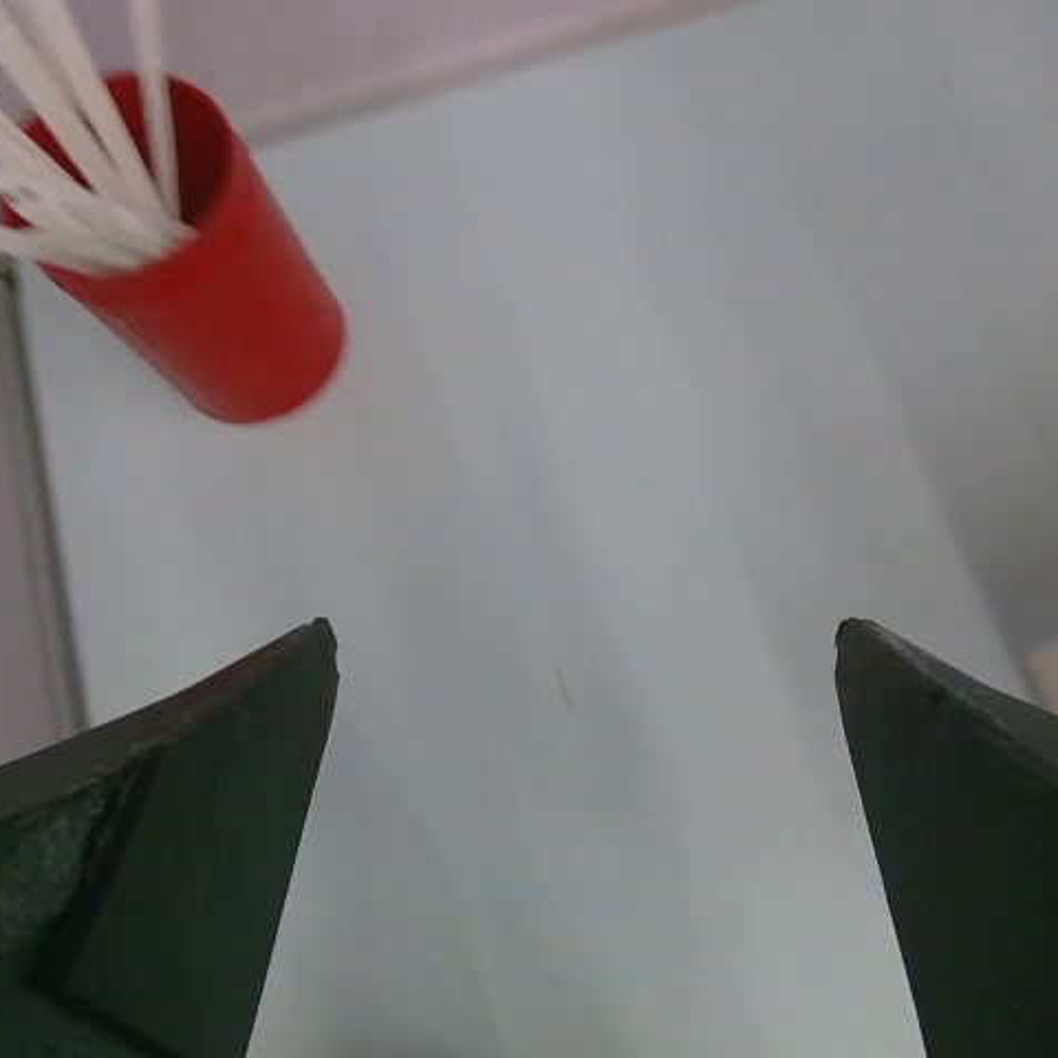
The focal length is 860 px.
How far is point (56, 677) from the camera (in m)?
0.461
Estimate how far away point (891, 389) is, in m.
0.485
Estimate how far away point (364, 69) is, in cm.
54.4
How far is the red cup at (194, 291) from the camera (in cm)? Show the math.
Real span: about 9.8 cm
Opposite edges: (140, 354), (275, 200)
Apparent span = sqrt((275 - 140)^2 + (354 - 200)^2) = 205 px
Depth = focal length * real span / apparent span = 860 * 9.8 / 205 = 41.1 cm
